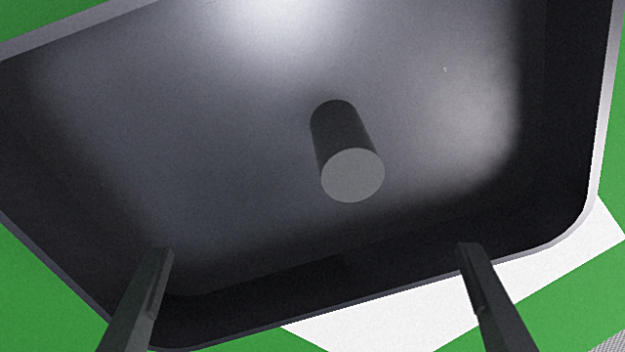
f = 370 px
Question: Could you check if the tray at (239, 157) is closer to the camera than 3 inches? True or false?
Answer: false

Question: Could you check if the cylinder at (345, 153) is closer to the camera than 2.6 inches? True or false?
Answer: false

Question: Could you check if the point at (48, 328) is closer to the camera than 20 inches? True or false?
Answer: true

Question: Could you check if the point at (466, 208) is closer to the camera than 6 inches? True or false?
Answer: false

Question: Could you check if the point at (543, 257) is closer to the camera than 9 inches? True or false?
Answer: false

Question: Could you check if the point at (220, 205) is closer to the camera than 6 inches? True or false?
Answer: false

